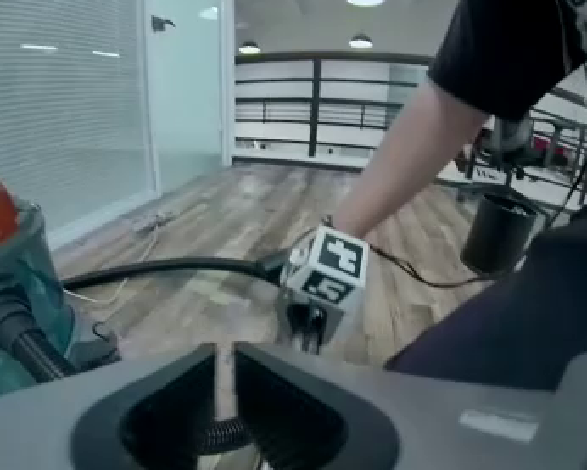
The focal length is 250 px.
Depth to the point at (173, 41), please.
Answer:
Approximately 43.5 inches.
How far away from the viewer does the point at (299, 172) sit?
Answer:
Approximately 76.1 inches.
Which is at less depth: the point at (177, 155) or the point at (153, 77)?
Answer:
The point at (153, 77).
What's the depth of the point at (199, 316) in this frame?
Answer:
Approximately 22.6 inches.
Which object lies further away from the lens, the point at (229, 50) or the point at (128, 185)?
Answer:
The point at (229, 50).
